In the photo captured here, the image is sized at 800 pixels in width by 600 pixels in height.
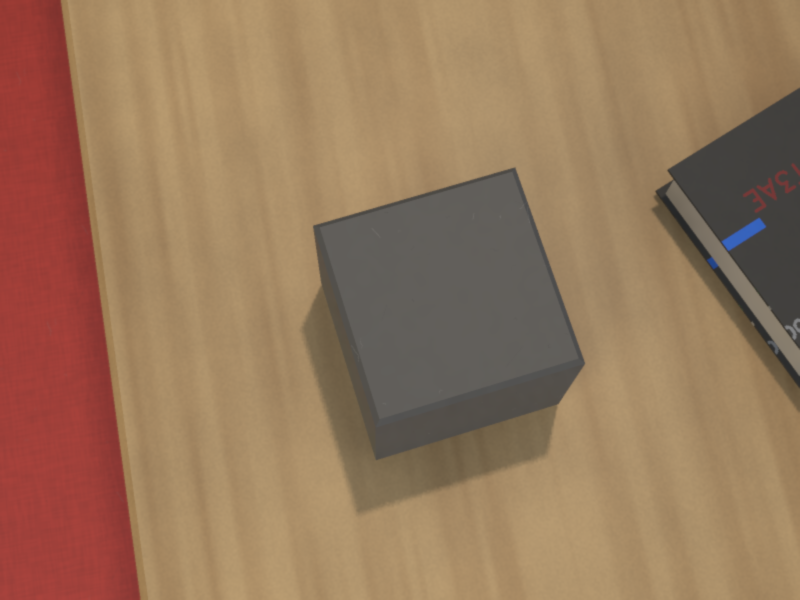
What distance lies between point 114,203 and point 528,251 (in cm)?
11.0

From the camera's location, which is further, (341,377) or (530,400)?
(341,377)

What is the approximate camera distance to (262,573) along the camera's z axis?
30.8cm

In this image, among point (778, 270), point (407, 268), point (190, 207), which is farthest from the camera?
point (190, 207)

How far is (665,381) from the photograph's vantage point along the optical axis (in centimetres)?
32.2

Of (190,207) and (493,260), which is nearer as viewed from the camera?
(493,260)

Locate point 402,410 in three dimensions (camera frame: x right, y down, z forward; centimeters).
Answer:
(0.1, 2.2, 27.3)

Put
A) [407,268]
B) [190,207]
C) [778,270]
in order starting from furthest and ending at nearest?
[190,207] > [778,270] > [407,268]

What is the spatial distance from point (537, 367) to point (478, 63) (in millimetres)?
101

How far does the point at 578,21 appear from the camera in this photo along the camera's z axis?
13.66 inches

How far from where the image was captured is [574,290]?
0.327 metres

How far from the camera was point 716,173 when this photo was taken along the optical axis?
318 mm

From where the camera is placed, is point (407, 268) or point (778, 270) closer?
point (407, 268)

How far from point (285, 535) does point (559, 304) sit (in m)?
0.086

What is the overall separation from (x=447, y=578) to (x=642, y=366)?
0.226ft

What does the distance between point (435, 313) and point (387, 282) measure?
0.039 feet

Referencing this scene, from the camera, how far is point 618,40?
0.346m

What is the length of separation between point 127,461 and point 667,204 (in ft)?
0.473

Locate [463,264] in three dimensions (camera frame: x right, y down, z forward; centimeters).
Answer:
(1.3, -0.7, 28.1)

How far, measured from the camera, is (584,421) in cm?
31.9

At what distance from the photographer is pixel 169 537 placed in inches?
12.20

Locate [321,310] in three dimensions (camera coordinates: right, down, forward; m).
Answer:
(-0.019, 0.003, 0.325)

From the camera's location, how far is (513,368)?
10.85 inches
